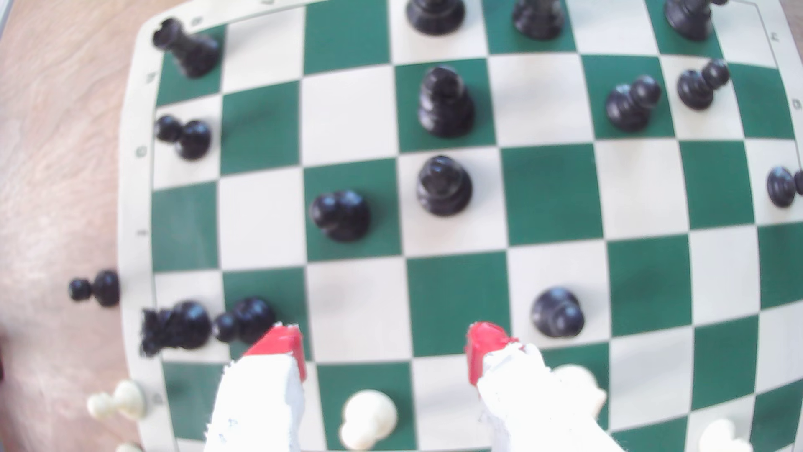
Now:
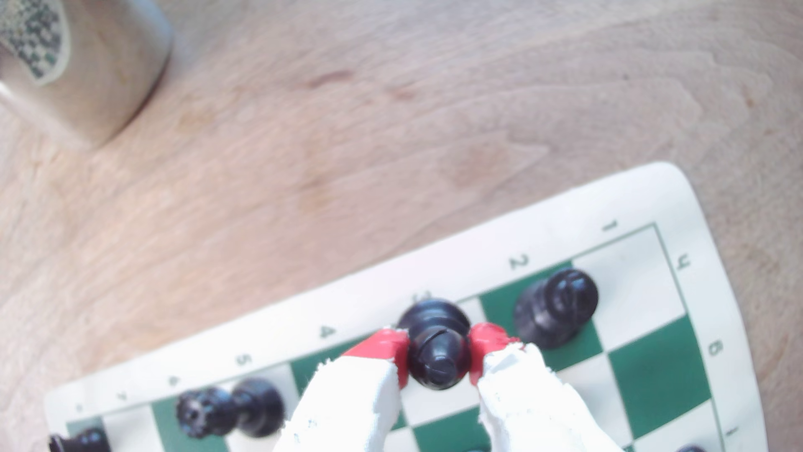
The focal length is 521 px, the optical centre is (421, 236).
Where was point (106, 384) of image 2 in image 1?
out of view
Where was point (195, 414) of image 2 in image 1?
out of view
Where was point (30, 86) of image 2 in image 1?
out of view
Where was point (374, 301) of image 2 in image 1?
out of view
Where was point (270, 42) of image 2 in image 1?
out of view
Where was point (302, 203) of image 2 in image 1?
out of view
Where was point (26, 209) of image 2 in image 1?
out of view
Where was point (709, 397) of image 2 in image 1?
[793, 138]
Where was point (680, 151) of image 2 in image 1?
out of view
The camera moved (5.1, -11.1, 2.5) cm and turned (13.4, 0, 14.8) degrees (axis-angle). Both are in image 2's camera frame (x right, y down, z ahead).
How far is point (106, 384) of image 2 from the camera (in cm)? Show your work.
Same point in image 1: out of view, so can't triangulate
Depth ≈ 19.5 cm
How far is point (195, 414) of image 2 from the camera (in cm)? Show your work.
Same point in image 1: out of view, so can't triangulate
Depth ≈ 13.6 cm
